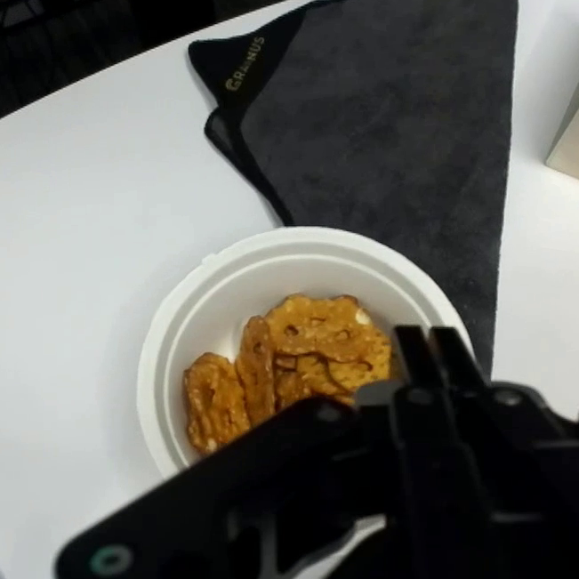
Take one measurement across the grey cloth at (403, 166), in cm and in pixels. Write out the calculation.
True span: about 17.3 cm
Endpoints: (228, 158), (507, 172)
Span in the image = sqrt((507 - 228)^2 + (172 - 158)^2) = 279 px
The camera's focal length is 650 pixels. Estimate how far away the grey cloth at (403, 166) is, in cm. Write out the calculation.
Depth = focal length * true span / span in the image = 650 * 17.3 / 279 = 40.3 cm
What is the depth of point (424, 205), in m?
0.394
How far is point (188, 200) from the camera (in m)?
0.402
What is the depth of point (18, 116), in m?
0.426
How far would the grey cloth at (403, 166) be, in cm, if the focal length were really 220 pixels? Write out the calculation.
Depth = focal length * true span / span in the image = 220 * 17.3 / 279 = 13.6 cm
